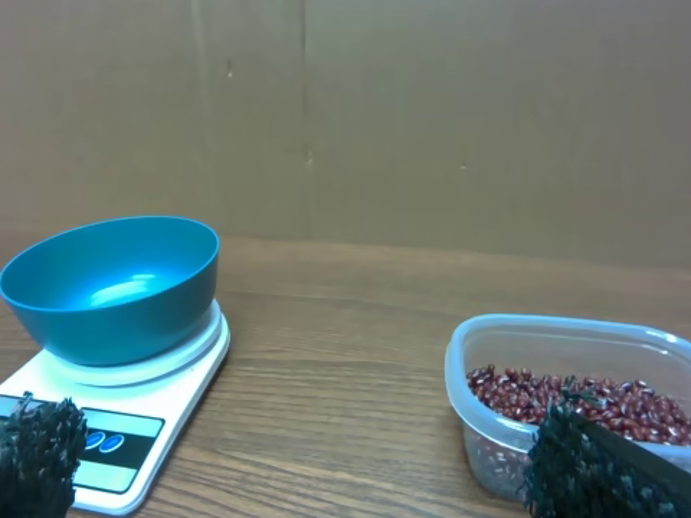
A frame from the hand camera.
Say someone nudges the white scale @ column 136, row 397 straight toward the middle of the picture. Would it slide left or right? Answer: right
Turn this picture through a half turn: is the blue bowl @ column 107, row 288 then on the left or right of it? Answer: right
